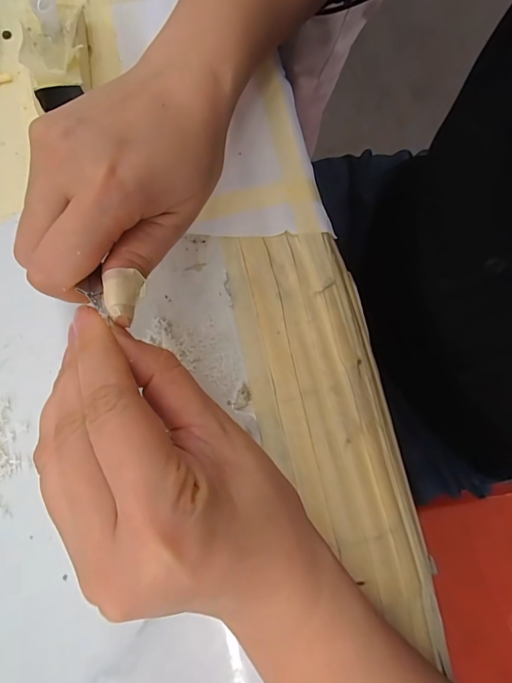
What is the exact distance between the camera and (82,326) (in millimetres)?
134

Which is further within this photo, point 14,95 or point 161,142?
point 14,95

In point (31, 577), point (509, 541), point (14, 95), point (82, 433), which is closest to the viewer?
point (82, 433)

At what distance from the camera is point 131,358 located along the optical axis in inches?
5.38

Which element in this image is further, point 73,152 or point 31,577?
point 31,577

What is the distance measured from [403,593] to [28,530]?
0.19m

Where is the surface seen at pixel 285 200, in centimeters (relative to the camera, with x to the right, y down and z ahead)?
(1.4, -8.9, 24.1)

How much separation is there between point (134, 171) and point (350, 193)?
35.1cm

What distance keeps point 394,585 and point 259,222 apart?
0.20 m

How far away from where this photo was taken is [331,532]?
0.22 metres

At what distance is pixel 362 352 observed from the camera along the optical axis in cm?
23.8

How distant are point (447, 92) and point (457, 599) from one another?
1231mm

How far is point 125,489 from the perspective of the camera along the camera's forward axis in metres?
0.11

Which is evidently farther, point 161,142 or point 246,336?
point 246,336

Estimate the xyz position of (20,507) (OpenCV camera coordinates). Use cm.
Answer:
(-12.5, 8.4, 19.6)

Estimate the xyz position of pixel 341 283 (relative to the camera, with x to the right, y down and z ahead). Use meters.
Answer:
(0.044, -0.037, 0.238)

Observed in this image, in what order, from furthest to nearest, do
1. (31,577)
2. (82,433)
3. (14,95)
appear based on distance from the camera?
(14,95)
(31,577)
(82,433)

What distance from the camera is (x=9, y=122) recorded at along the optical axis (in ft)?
0.70

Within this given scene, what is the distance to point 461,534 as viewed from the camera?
0.61 m

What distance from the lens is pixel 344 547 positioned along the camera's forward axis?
0.22 m

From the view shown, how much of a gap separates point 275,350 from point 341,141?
116.2cm

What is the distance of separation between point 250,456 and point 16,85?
0.27 metres

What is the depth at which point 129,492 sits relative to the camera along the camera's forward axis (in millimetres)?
108
